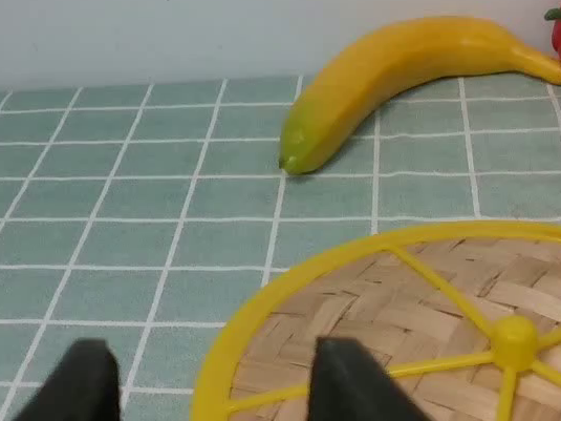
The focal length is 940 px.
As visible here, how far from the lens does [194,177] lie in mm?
478

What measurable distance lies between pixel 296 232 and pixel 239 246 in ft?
0.088

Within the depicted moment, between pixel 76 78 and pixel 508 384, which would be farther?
pixel 76 78

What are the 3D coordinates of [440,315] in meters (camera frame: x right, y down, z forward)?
(0.061, 0.040, 0.376)

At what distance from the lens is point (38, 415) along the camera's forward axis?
93 mm

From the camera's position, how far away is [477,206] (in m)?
0.440

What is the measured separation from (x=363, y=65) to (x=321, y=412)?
412mm

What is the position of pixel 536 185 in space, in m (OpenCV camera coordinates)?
(0.117, -0.012, 0.451)

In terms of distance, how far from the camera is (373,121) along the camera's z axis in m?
0.511

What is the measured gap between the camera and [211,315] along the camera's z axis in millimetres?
390

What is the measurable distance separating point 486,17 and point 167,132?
0.196 m

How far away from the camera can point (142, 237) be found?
1.435 feet

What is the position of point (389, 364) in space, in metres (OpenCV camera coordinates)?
(0.040, 0.056, 0.356)

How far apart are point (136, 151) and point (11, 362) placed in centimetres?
16.4

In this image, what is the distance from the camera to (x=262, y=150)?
19.54 inches

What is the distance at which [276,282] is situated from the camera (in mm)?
401

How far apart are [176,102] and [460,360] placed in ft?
0.852

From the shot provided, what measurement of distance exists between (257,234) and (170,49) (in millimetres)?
191

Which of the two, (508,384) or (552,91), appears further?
(552,91)

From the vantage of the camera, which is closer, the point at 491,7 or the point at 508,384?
the point at 508,384

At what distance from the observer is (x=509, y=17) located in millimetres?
555
